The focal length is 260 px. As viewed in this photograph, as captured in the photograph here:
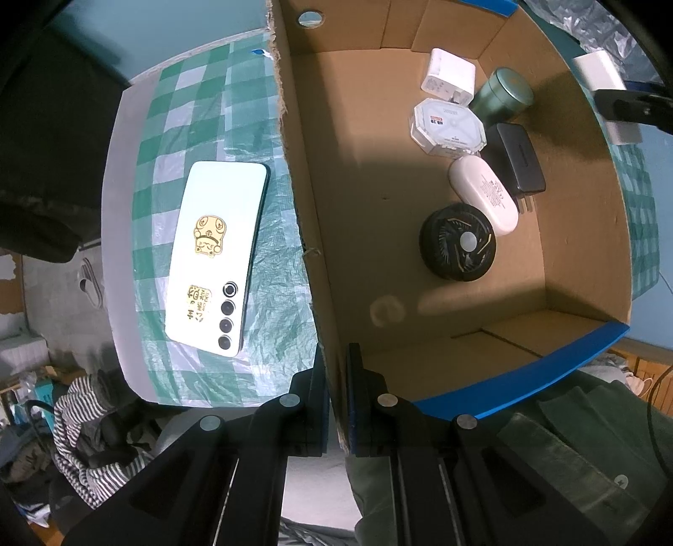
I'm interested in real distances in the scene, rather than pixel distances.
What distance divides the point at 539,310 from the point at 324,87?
0.295 metres

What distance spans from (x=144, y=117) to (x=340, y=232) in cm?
26.2

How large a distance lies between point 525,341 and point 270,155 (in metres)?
0.245

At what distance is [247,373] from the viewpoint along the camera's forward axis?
0.658 feet

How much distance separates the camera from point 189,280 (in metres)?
0.192

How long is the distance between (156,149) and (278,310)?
0.671 feet

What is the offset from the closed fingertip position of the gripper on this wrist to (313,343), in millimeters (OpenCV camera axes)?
(-17, 13, 70)

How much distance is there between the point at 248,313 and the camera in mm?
197

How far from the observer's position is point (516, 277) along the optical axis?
0.197 meters

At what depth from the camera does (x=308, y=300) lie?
197 millimetres

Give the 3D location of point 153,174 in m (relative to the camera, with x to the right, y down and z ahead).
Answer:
(-0.175, -0.105, 0.188)

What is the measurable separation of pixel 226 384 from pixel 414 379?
0.520ft

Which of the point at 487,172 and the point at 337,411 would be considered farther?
the point at 487,172

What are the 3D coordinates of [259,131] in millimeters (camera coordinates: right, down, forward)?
(-65, -131, 187)

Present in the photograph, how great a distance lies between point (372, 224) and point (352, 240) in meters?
0.020

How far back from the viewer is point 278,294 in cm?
19.7

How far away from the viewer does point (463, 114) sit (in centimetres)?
16.7

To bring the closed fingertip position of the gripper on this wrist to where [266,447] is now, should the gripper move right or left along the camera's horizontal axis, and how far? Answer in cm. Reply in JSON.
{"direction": "left", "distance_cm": 1.8}

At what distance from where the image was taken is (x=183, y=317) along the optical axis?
0.194m

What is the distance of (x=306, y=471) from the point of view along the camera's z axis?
488 millimetres

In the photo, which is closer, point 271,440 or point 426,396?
point 271,440

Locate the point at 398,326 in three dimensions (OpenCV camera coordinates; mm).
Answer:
(50, 34, 198)

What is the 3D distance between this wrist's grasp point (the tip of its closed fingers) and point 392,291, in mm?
84

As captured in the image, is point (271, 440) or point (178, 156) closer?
point (271, 440)

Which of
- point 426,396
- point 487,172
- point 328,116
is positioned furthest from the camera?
point 328,116

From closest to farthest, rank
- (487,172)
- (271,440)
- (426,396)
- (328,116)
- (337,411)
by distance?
(271,440) → (337,411) → (426,396) → (487,172) → (328,116)

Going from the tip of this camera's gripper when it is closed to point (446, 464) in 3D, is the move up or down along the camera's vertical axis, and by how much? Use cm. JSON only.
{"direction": "down", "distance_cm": 2.2}
